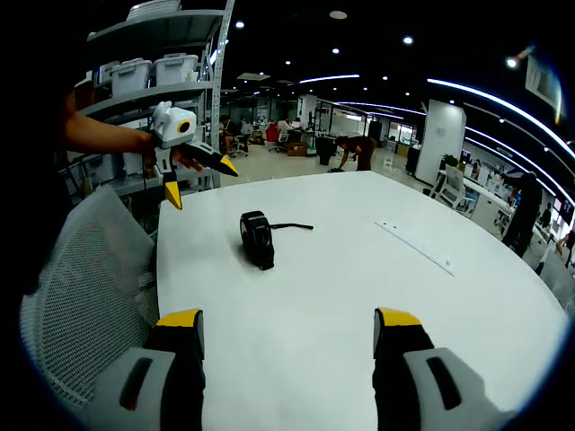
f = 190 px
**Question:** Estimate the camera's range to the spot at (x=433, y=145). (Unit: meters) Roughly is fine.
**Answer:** It's 3.83 meters away.

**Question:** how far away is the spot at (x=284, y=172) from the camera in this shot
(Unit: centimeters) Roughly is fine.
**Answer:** Its depth is about 350 centimeters.

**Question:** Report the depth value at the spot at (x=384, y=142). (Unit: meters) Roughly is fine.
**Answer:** 5.44 meters from the camera.

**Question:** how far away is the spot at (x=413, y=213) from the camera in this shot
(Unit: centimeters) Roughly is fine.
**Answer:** The spot at (x=413, y=213) sits about 62 centimeters away.

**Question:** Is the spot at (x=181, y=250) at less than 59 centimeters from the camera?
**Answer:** yes

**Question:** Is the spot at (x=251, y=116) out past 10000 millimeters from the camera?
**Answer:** no

